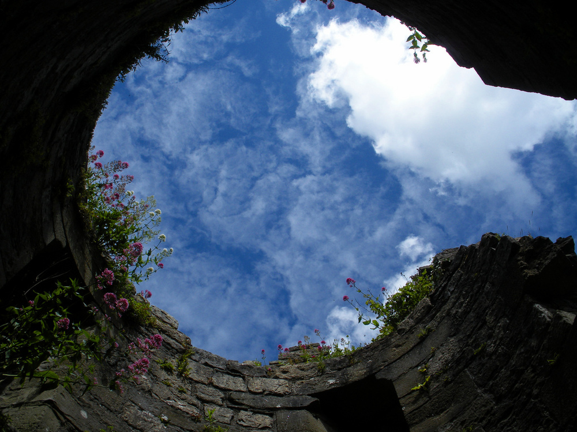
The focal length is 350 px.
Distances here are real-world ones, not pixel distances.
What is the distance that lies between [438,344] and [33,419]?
13.8ft

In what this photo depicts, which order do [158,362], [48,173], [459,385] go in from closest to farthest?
[48,173], [459,385], [158,362]

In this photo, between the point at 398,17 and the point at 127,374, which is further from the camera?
the point at 127,374

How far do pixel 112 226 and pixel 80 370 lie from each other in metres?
1.75

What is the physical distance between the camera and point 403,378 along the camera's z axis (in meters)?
4.36

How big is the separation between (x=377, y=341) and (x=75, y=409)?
3754 mm

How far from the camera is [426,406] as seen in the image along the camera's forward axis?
12.9ft

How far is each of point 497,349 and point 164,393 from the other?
3789 mm

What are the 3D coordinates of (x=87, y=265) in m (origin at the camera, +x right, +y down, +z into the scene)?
(-2.23, 0.55, 3.84)

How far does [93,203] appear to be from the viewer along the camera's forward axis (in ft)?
13.5

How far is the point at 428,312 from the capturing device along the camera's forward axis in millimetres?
4824

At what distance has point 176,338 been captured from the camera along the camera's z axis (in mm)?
5094

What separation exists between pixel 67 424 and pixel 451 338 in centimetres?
407

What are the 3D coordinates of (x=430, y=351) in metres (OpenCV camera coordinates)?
(1.78, 1.70, 4.36)

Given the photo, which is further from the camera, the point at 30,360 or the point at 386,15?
the point at 386,15

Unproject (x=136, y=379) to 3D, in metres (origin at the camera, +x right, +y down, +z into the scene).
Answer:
(-1.70, 1.82, 3.87)

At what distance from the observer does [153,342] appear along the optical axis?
4.35 m

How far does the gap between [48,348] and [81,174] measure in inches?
75.4

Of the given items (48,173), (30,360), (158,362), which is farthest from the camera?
(158,362)

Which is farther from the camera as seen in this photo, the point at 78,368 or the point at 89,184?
the point at 89,184

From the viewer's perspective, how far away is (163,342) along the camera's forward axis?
16.0ft

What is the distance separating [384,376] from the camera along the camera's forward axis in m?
4.51

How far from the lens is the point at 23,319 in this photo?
277cm
